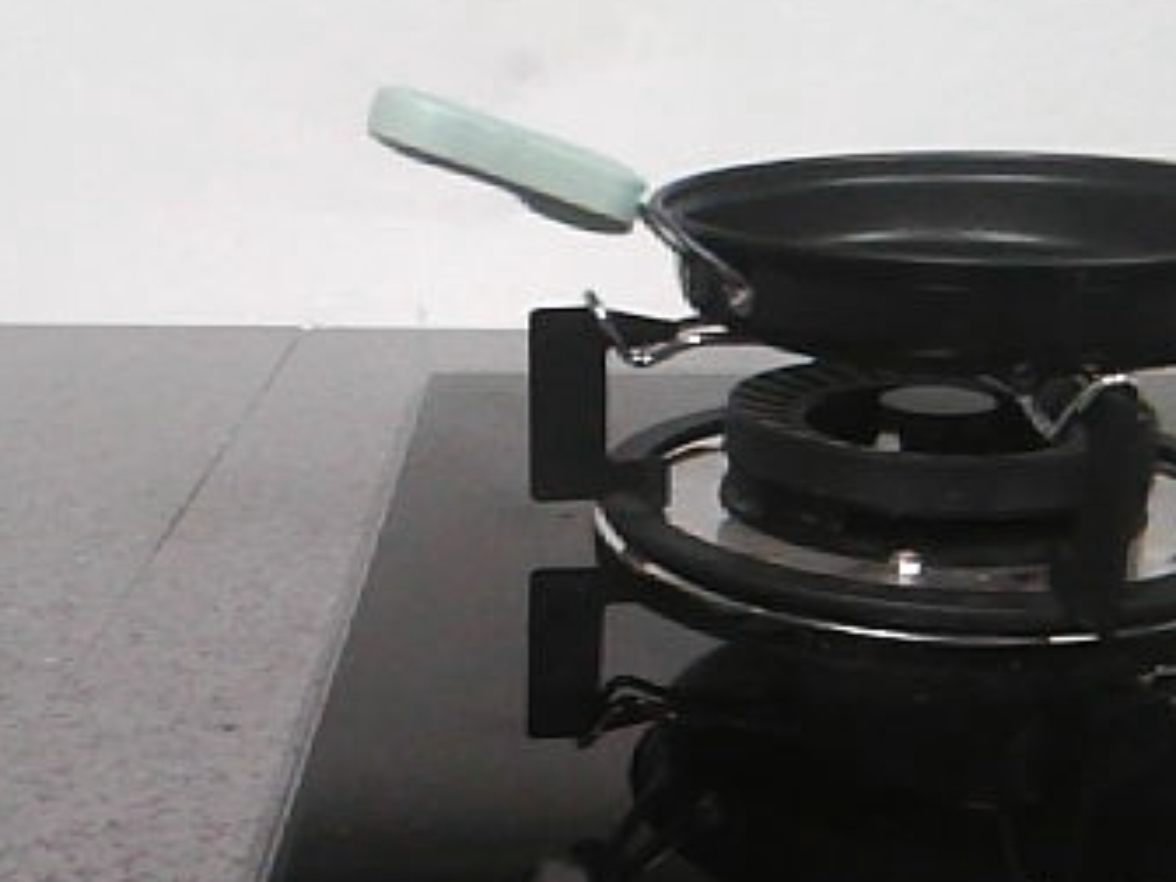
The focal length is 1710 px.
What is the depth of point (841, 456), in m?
0.409
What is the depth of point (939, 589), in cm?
38.9
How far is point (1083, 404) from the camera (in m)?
0.356
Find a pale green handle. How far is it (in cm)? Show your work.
Position in the image: (572, 180)
Edges: (373, 110), (637, 204)
Size in the image = √((637 - 373)² + (204 - 110)²) = 280 px
Physical size ≈ 6.0 cm
Distance = focal length × physical size / size in the image = 1710 × 6.0 / 280 = 36.6 cm
